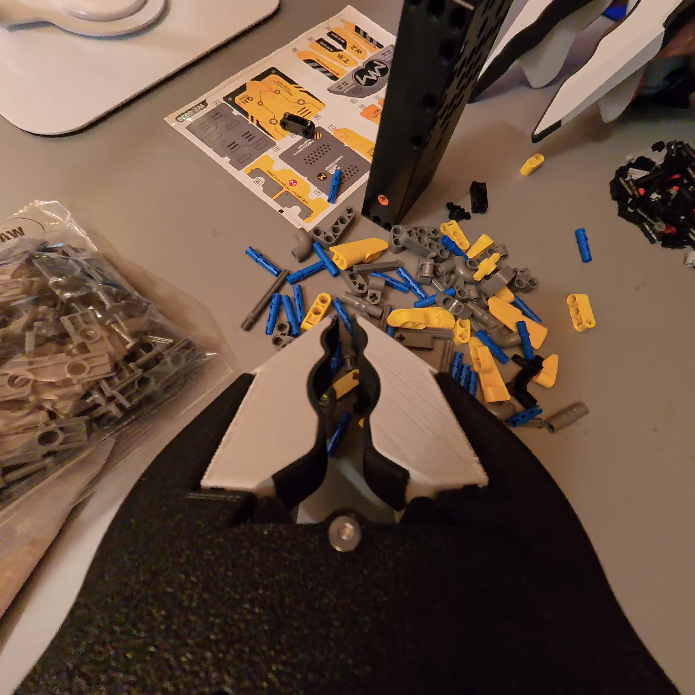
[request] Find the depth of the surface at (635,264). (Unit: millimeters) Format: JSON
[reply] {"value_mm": 198}
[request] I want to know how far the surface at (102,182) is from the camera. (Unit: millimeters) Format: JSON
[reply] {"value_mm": 179}
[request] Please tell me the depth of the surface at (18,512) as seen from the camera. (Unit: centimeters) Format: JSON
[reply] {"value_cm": 11.0}
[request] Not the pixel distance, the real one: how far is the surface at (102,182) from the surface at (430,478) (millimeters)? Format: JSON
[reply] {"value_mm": 242}
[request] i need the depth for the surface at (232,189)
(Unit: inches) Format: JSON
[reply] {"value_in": 7.4}
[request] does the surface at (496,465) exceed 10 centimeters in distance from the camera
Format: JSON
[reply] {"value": false}
